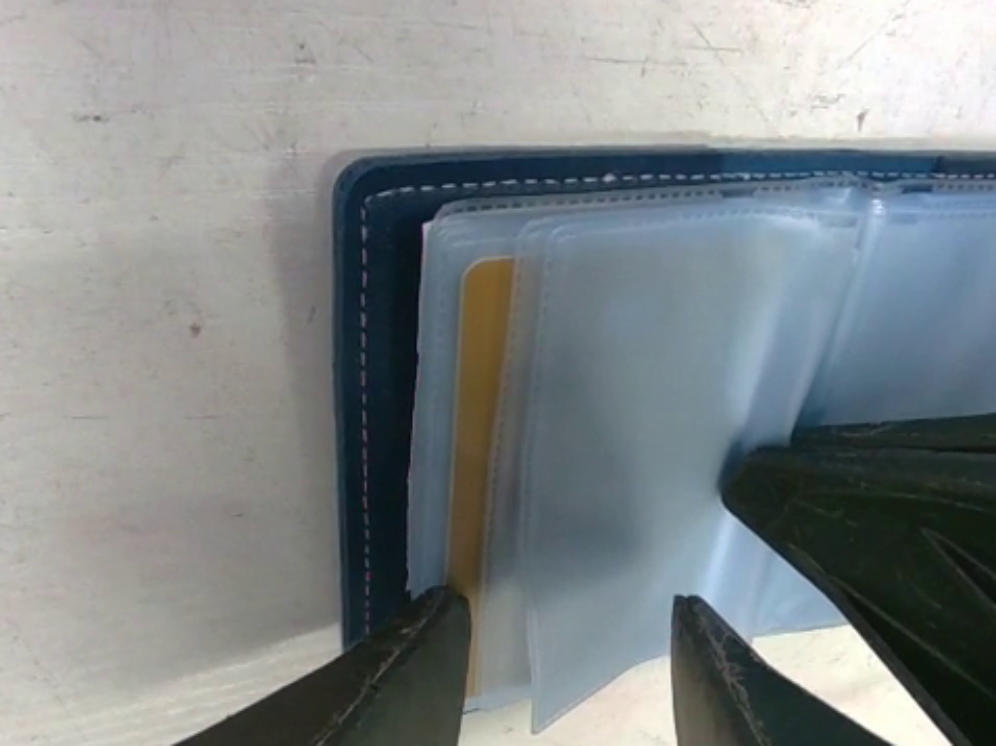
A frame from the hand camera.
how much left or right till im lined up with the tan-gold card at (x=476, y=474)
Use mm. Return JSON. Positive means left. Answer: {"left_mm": 13}
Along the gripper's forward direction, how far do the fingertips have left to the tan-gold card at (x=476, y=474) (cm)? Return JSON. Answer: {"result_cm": 1.0}
